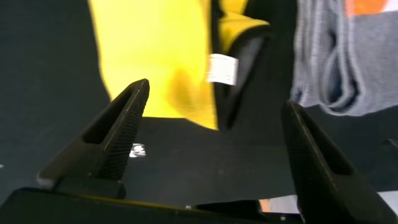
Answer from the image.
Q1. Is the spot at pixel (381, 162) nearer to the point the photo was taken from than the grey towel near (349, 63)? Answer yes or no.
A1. no

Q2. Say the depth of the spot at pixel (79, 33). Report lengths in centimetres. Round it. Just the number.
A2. 21

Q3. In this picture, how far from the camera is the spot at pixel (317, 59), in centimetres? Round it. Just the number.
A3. 21

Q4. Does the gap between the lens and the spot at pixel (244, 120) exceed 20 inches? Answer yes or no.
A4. no

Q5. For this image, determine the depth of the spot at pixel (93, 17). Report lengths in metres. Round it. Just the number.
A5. 0.20

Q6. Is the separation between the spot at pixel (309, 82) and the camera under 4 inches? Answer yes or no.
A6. no

